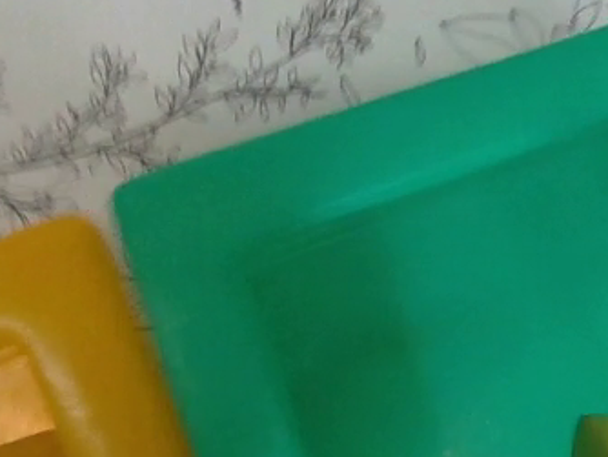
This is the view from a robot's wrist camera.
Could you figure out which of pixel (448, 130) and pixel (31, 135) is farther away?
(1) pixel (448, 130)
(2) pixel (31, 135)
(2) pixel (31, 135)

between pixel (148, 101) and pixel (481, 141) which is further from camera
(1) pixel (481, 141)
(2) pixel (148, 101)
(2) pixel (148, 101)

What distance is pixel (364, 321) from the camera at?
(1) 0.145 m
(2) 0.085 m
(1) 0.145 m

